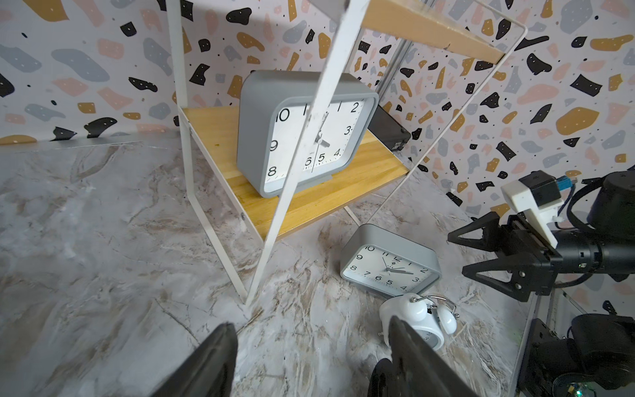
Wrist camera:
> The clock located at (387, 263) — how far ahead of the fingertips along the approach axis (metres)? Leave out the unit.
0.219
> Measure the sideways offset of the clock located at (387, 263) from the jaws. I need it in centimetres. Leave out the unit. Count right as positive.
11.8
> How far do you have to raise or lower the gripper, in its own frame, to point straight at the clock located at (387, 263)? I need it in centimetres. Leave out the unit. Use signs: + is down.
15.1
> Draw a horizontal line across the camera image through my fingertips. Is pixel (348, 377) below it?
yes
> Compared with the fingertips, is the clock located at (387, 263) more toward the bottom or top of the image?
top
